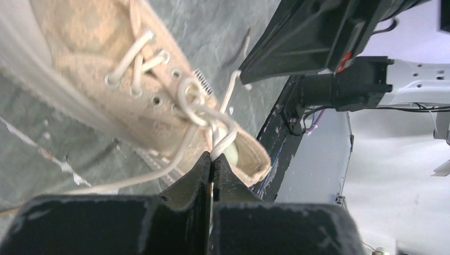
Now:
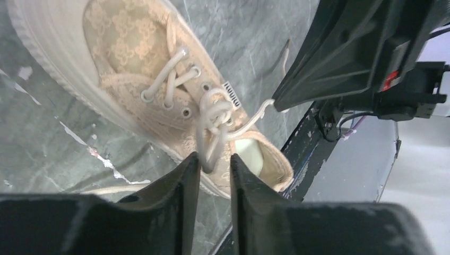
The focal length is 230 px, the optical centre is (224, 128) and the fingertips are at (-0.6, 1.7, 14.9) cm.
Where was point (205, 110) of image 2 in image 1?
[178, 98]
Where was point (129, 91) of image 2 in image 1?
[90, 74]
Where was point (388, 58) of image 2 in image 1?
[347, 36]
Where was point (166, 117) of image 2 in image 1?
[134, 105]
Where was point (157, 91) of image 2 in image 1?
[123, 75]
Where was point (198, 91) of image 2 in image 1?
[168, 78]
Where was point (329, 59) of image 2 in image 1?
[299, 30]
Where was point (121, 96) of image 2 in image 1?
[81, 80]
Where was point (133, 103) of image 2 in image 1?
[96, 88]
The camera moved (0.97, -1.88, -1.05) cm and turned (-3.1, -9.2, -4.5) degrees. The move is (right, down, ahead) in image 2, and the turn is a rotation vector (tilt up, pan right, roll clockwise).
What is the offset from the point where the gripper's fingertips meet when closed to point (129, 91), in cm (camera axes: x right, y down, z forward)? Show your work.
In image 1: (90, 74)
Lens distortion: small
Without the rotation = (90, 74) rotated by (3.1, 9.2, 4.5) degrees = (139, 57)
Shift in y = 57 - 91 = -34 px
Pixels from centre = 57 - 128 = -71 px
Depth = (focal length * move down - pixels from centre * move ahead) / shift = (230 * (-1.88) - (-71) * (-1.05)) / (-34) = (-432.4 - 74.55) / (-34) = -506.95 / (-34) = 14.9 cm
Right of the camera = (x - centre x) * depth / focal length = (129 - 224) * 14.9 / 230 = -6.2 cm
Down from the camera = (y - centre y) * depth / focal length = (91 - 128) * 14.9 / 230 = -2.4 cm
Offset = (right, down, depth) - fingertips = (-6.2, -2.4, 14.9) - (-0.6, 1.7, 14.9) = (-5.6, -4.1, 0.0) cm
Between the fingers? no
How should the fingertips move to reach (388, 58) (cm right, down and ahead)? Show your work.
In image 1: (347, 36)
Lens distortion: small
Without the rotation = (347, 36) rotated by (3.1, 9.2, 4.5) degrees = (412, 23)
Shift in y = 23 - 58 = -35 px
Pixels from centre = 23 - 128 = -105 px
Depth = (focal length * move down - pixels from centre * move ahead) / shift = (230 * (-1.88) - (-105) * (-1.05)) / (-35) = (-432.4 - 110.25) / (-35) = -542.65 / (-35) = 15.5 cm
Right of the camera ≈ 11.2 cm
Down from the camera ≈ -4.8 cm
Offset = (right, down, depth) - fingertips = (11.2, -4.8, 15.5) - (-0.6, 1.7, 14.9) = (11.8, -6.5, 0.6) cm
Between the fingers? no
